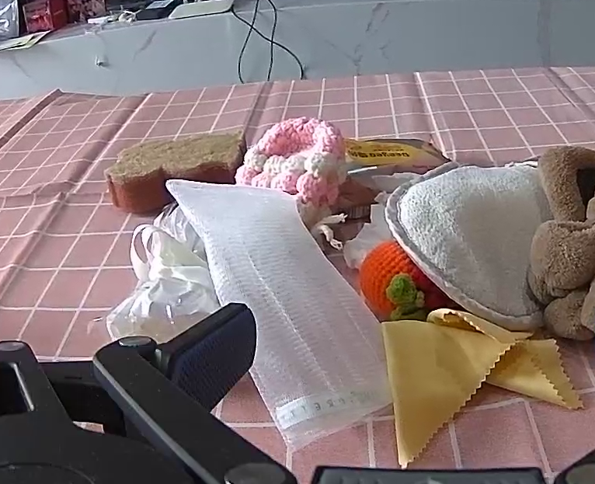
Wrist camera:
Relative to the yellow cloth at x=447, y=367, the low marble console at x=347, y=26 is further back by 131.0 cm.
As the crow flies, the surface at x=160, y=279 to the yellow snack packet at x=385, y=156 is 20.6 cm.
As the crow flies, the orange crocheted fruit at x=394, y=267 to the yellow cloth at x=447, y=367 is 6.1 cm.
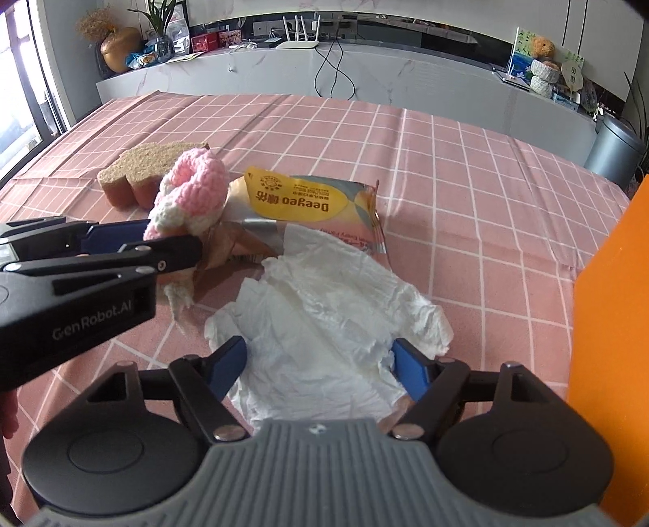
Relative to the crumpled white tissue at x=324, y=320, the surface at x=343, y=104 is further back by 23.5 cm.
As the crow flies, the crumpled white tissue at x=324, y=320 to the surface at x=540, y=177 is 32.5 cm.
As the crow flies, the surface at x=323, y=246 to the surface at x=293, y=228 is 2.1 cm.
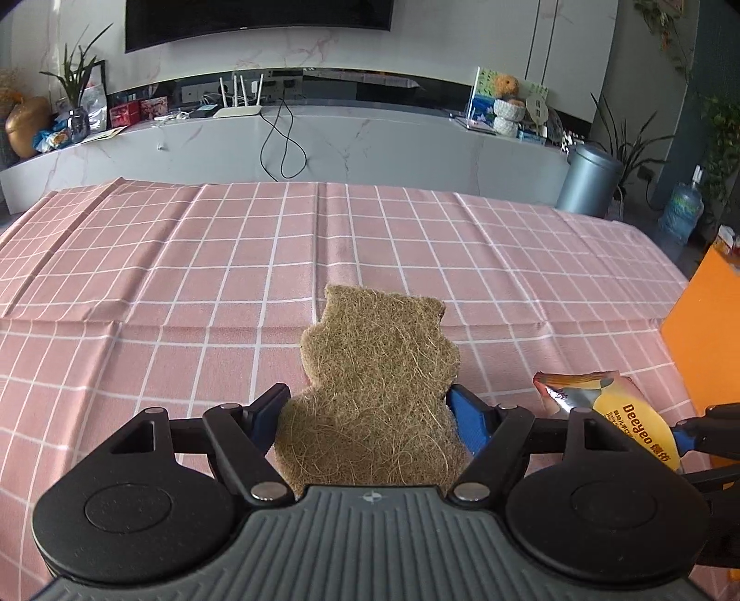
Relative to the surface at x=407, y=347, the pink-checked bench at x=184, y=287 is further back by 11.4 cm.
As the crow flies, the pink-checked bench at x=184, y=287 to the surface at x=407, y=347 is 21.2 cm.
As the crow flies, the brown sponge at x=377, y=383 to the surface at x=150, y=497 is 9.7 cm.
